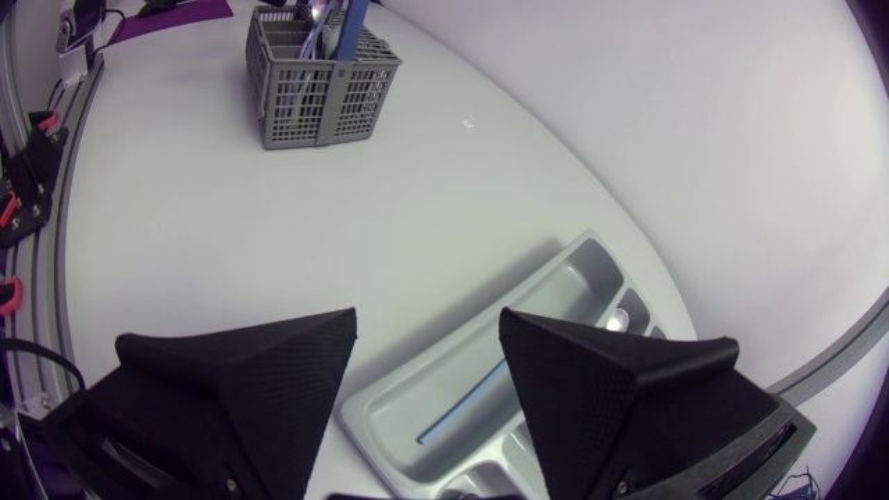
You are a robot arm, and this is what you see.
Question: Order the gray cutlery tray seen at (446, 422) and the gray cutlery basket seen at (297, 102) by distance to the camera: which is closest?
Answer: The gray cutlery tray is the nearer one.

